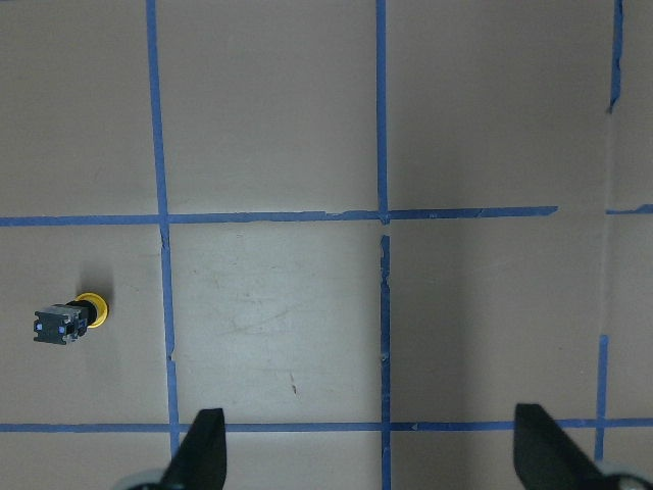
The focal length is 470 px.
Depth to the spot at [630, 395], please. 528 millimeters, roughly.
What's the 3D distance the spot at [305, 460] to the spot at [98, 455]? Around 241 millimeters.
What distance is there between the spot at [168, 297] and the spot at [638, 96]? It's about 548 millimeters.
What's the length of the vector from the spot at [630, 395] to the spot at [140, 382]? approx 552 millimeters
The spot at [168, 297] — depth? Approximately 528 millimeters.
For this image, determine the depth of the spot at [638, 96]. Maybe 495 millimeters.
